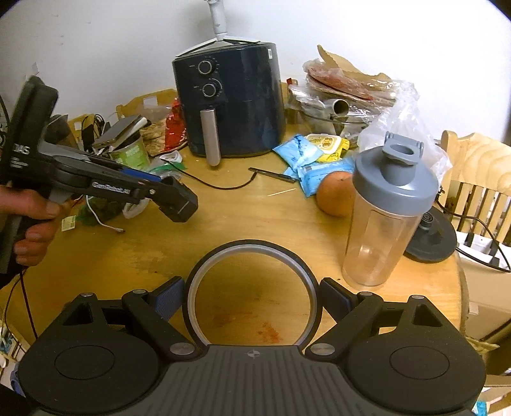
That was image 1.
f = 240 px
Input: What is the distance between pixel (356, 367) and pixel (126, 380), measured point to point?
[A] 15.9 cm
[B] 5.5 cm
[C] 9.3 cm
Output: [B]
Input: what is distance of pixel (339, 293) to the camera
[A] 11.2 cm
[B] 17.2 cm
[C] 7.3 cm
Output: [A]
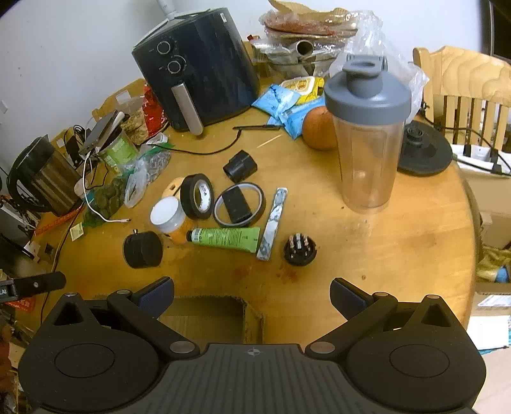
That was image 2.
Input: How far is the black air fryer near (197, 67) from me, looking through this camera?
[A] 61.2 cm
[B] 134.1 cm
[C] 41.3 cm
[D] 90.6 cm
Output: [C]
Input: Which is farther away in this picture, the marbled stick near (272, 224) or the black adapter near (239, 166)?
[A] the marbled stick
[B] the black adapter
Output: [B]
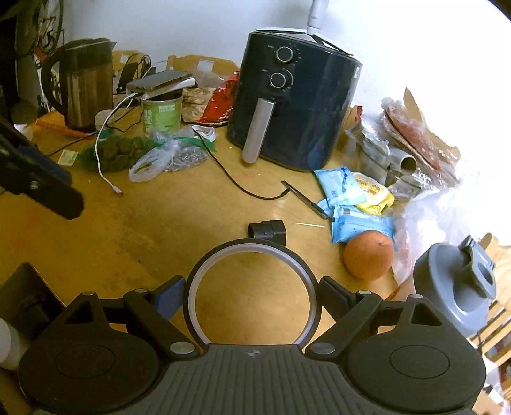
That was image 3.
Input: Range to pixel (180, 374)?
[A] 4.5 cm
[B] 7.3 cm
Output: [A]
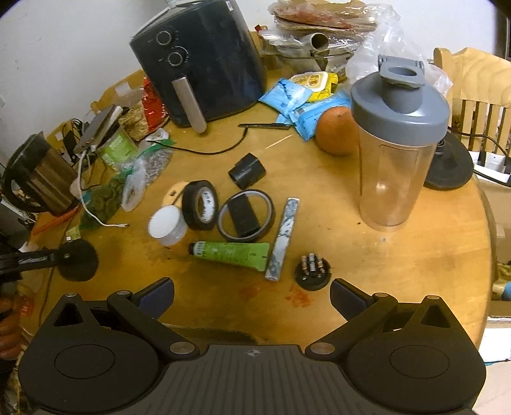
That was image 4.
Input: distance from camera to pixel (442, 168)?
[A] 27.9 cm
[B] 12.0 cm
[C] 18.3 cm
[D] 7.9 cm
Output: [A]
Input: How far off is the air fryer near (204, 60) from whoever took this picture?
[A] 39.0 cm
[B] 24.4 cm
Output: [A]
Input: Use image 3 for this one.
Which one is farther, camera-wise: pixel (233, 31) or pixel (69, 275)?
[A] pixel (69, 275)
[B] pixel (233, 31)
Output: [B]
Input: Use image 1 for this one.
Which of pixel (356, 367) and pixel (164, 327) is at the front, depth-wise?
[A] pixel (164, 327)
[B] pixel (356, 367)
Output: [B]
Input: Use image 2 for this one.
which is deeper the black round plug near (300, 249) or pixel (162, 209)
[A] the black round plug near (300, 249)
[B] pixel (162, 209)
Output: [B]
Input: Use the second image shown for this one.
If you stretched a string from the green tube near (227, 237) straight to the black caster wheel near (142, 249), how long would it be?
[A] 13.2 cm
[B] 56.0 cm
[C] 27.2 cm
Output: [A]
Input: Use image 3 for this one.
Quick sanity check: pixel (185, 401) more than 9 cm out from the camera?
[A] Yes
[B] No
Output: [B]
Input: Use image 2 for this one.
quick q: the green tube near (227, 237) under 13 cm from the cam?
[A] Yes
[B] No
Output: [B]
